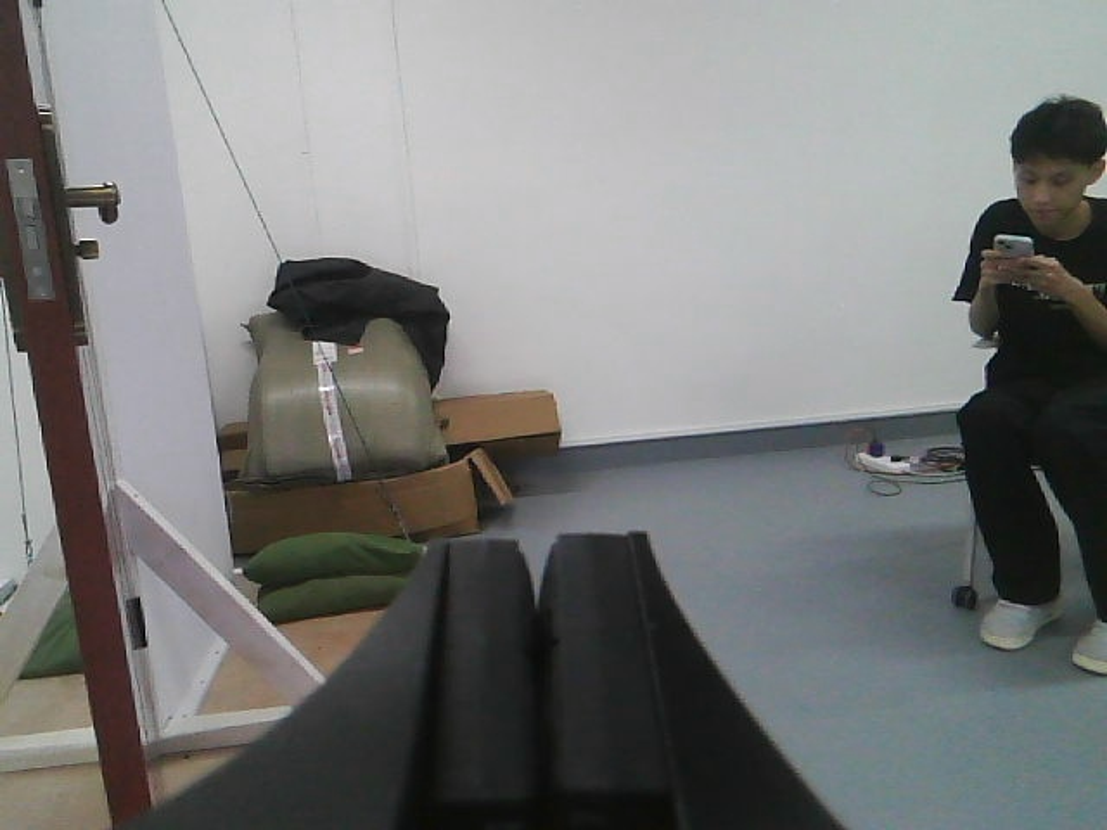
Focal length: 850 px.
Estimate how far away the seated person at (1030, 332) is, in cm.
185.8
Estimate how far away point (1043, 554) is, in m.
1.962
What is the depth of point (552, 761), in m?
0.076
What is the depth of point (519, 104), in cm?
311.8
